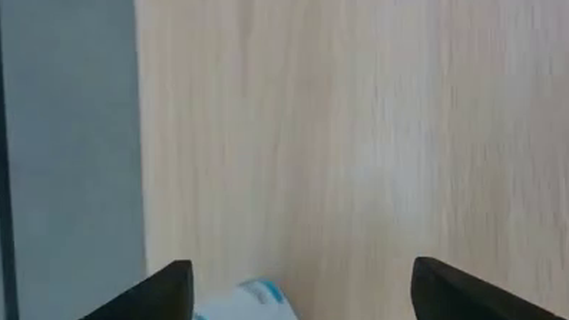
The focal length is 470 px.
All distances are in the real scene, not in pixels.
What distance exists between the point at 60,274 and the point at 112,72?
64.9 centimetres

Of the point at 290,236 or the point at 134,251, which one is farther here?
the point at 134,251

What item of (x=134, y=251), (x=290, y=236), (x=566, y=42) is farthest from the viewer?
(x=134, y=251)

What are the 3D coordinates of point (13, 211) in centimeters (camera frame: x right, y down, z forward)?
(-89.7, 17.0, 147.3)

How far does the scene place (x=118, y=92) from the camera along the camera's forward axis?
1321mm

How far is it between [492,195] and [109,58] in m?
1.35

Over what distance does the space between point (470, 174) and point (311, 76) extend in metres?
0.06

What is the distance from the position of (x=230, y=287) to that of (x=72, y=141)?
1.37 meters

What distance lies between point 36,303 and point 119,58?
835mm

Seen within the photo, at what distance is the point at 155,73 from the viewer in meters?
0.19

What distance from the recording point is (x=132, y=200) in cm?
130.1

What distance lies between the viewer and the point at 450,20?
15.1cm

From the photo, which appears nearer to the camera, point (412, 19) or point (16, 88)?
point (412, 19)

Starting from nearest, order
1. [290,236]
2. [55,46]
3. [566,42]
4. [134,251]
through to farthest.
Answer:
[566,42], [290,236], [134,251], [55,46]

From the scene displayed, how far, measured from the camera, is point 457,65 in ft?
0.49

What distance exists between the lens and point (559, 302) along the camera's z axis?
136 mm

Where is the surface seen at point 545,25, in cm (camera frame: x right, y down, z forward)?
(7.5, -3.9, 14.2)

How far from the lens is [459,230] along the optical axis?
5.78 inches

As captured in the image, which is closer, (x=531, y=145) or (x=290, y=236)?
(x=531, y=145)

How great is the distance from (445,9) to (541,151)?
0.05m

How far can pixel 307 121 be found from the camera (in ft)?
0.55

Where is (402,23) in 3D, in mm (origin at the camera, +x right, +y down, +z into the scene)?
(38, -44, 157)

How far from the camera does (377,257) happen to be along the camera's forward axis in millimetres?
156
